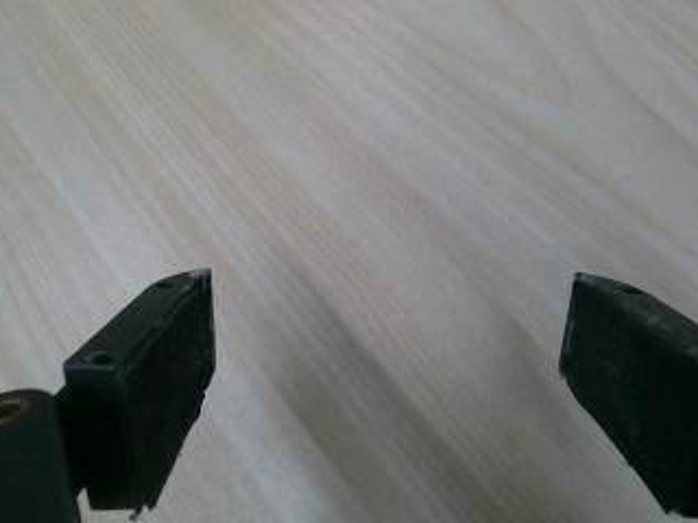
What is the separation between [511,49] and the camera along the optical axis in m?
0.143

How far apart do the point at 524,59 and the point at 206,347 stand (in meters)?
0.122

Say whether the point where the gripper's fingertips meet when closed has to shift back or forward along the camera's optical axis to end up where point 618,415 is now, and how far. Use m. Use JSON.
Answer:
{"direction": "back", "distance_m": 0.033}

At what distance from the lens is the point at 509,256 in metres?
0.128

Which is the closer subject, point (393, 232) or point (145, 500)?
point (145, 500)

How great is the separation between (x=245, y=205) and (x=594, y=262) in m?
0.098

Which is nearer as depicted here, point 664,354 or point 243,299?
point 664,354

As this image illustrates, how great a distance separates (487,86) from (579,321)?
0.267 feet

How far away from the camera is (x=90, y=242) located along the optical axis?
0.141 meters

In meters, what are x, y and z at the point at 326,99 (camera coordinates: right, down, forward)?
(-0.007, -0.050, 0.145)

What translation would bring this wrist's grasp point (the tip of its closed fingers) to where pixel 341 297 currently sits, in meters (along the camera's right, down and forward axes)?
(-0.009, 0.003, 0.017)

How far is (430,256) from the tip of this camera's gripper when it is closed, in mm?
24

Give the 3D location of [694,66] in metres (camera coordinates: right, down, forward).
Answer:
(0.099, -0.056, 0.136)

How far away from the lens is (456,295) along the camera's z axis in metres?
0.126

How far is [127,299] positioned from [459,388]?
95 mm

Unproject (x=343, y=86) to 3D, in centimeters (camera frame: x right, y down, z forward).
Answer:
(-0.2, -5.4, 14.5)

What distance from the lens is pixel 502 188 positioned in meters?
0.132

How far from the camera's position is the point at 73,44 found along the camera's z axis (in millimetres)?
160

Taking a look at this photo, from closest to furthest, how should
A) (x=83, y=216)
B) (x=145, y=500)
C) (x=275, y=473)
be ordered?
1. (x=145, y=500)
2. (x=275, y=473)
3. (x=83, y=216)

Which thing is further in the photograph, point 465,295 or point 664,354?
point 465,295

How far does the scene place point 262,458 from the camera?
0.396 ft

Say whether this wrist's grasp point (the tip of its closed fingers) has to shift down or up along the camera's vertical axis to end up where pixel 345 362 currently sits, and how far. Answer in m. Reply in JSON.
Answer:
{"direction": "down", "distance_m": 0.020}

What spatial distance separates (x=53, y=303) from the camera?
0.449 feet

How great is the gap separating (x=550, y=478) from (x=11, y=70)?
0.681 ft

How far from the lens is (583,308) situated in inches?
3.46

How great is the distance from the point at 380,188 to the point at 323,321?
41mm

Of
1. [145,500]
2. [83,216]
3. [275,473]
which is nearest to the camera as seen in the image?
[145,500]
